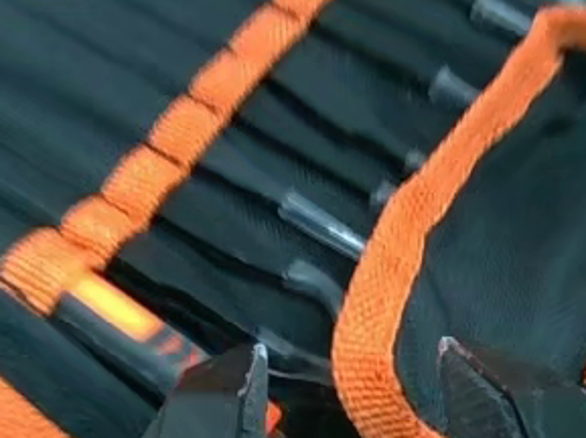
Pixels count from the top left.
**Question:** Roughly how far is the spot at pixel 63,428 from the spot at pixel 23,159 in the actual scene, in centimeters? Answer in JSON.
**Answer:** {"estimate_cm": 5.9}

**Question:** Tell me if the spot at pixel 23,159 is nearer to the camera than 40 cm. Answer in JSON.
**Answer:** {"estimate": true}

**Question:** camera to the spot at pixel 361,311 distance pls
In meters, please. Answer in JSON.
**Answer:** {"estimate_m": 0.147}

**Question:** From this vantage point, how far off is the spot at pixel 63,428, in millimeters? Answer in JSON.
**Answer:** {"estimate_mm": 128}

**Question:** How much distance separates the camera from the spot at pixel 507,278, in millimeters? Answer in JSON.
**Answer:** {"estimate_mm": 161}

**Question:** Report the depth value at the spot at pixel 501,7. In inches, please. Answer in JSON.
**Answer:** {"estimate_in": 8.1}

